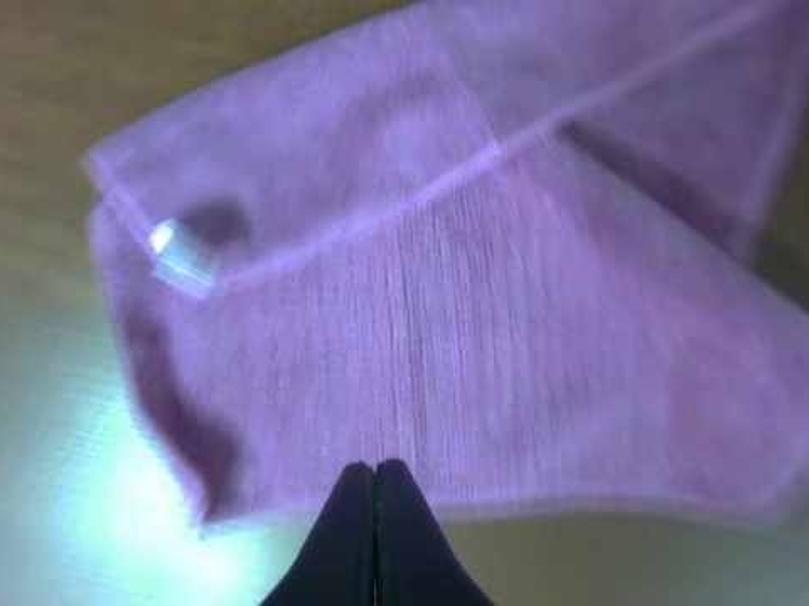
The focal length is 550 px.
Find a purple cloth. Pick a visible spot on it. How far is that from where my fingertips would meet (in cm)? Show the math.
Where the fingertips would meet: pixel (366, 501), depth ≈ 9.5 cm
Purple cloth: pixel (464, 191), depth ≈ 23.4 cm
Ahead = object depth - fingertip depth = 23.4 - 9.5 = 13.9 cm
Right of the fingertips ≈ 4.2 cm
Down from the fingertips ≈ -8.2 cm
Distance = √(ahead² + right² + down²) = √(13.9² + 4.2² + (-8.2)²) = 16.7 cm
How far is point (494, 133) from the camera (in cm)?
23.2
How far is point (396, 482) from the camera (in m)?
0.082
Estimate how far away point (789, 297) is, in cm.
23.5
